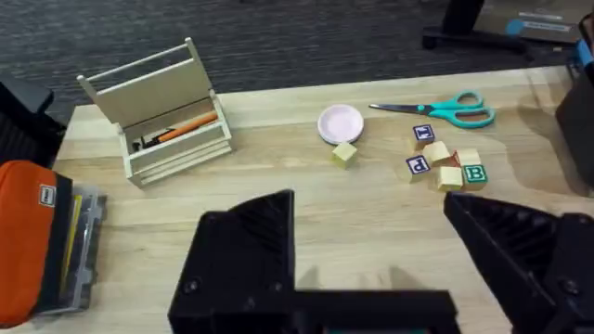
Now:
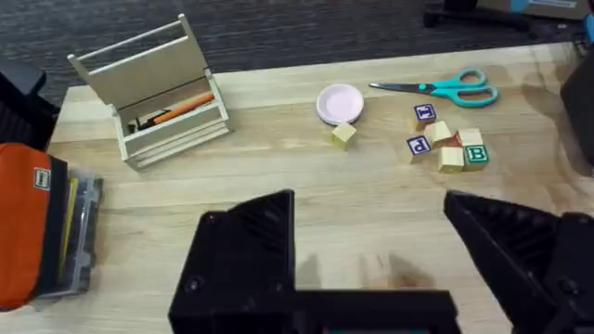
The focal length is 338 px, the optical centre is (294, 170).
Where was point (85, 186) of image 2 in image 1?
[89, 203]
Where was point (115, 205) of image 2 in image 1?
[118, 222]
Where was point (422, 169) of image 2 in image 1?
[422, 188]
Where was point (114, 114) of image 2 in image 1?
[120, 132]
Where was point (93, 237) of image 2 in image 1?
[95, 254]
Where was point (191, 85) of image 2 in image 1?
[195, 105]
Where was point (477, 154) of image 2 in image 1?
[475, 174]
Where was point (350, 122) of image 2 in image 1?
[350, 142]
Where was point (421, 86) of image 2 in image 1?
[420, 107]
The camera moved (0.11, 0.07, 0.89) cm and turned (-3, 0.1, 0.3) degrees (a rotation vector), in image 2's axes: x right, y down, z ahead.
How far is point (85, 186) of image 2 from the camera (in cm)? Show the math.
Match in image 1: (89, 203)
Lens distortion: small
Without the rotation = (89, 203) rotated by (3, -0.1, -0.3) degrees = (89, 186)
Disparity in x = 89 - 85 = 4 px, too small to triangulate
Depth ≈ 55.9 cm
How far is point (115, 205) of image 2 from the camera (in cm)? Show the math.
Match in image 1: (118, 222)
Lens distortion: small
Without the rotation = (118, 222) rotated by (3, -0.1, -0.3) degrees = (119, 205)
Disparity in x = 119 - 115 = 4 px, too small to triangulate
Depth ≈ 56.9 cm
